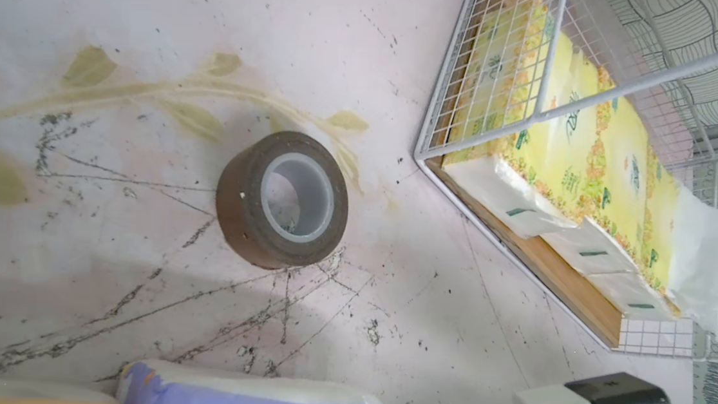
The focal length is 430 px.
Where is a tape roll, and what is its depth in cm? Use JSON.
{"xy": [282, 193], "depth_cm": 19.9}
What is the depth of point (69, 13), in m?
0.17
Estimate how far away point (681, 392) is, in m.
0.55
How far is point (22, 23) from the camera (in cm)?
15.8
